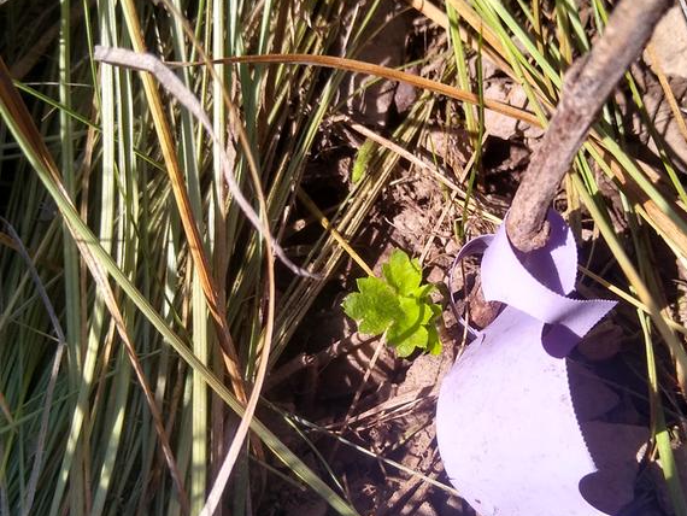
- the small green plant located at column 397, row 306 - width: 2.2 cm
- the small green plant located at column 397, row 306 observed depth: 27.3 cm
